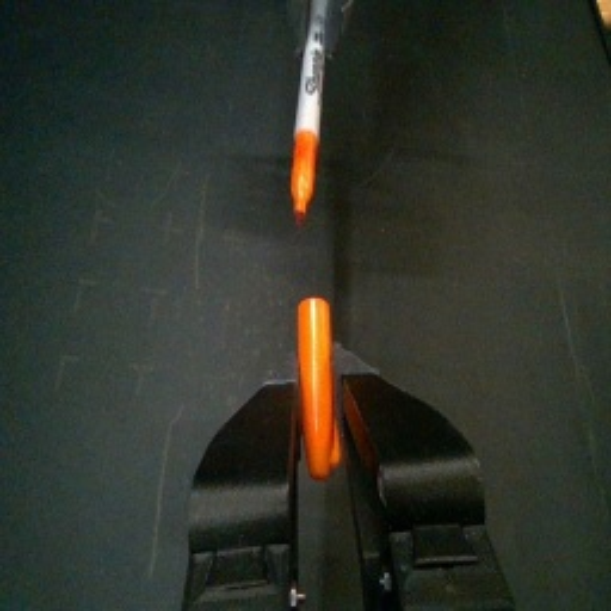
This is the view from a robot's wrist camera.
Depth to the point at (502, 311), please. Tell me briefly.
0.277 m, roughly.

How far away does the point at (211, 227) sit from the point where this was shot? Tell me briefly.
0.273 m from the camera.

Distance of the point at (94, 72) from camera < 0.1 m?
No.

